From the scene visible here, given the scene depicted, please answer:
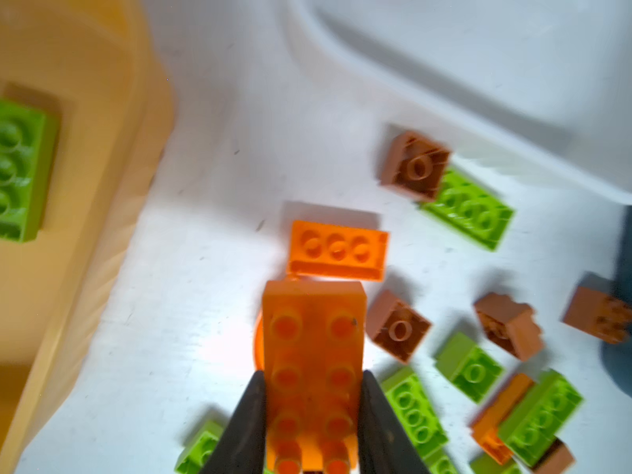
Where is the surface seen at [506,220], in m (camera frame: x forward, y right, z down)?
(0.190, 0.134, -0.011)

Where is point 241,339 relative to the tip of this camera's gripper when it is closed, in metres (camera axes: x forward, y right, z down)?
(0.086, -0.048, 0.016)

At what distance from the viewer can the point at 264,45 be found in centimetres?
15.8

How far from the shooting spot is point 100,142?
14.6 cm

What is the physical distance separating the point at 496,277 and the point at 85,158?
28.5 cm

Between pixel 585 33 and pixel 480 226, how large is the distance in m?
0.151

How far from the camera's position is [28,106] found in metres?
0.137

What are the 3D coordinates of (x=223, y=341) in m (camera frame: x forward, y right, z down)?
(0.179, -0.062, 0.065)

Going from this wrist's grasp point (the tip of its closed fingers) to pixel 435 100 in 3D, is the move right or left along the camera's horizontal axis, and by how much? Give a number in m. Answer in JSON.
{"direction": "right", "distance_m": 0.054}

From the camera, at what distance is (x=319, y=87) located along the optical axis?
16.7 cm

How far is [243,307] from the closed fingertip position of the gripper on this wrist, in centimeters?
9.5

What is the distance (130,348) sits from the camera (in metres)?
0.169

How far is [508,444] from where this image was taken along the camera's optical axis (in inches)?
7.85

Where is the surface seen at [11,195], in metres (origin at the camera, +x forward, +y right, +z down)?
(0.132, -0.155, -0.020)

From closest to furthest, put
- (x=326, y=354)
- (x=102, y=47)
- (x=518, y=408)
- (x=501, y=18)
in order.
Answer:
(x=326, y=354) < (x=102, y=47) < (x=501, y=18) < (x=518, y=408)

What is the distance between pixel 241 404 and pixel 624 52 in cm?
31.9

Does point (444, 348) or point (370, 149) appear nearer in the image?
point (370, 149)

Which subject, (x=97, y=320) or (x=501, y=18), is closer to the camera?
(x=97, y=320)

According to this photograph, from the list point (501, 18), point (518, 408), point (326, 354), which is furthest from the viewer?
point (518, 408)

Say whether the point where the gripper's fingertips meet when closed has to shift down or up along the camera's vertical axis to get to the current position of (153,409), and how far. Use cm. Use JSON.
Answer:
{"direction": "down", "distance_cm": 5.8}

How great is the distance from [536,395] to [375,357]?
12.2cm

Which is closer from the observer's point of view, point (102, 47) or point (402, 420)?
point (102, 47)

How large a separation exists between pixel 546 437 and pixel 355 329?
0.235m

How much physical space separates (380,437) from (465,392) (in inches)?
6.30

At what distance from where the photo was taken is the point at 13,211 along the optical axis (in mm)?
133

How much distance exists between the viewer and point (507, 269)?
21.1cm

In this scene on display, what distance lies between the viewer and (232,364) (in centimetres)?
18.2
